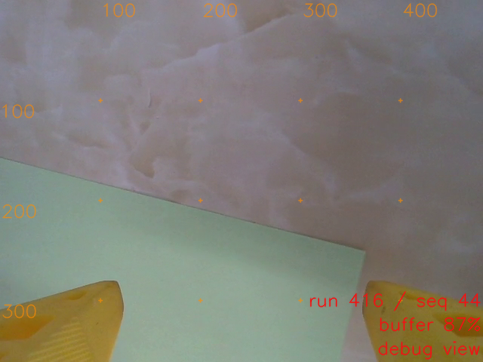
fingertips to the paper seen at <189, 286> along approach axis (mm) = 29
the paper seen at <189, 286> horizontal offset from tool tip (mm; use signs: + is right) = -23
